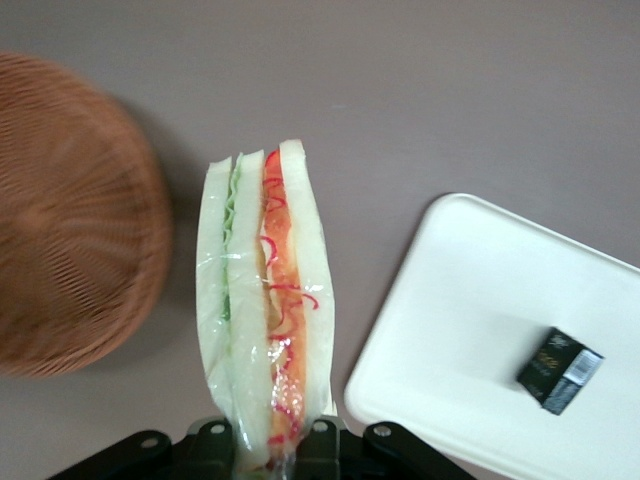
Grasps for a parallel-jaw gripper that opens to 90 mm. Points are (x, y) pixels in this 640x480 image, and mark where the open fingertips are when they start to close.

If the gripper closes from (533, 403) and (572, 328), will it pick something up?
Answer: Yes

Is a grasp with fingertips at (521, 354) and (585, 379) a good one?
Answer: Yes

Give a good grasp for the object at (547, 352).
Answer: [[531, 403], [575, 330]]

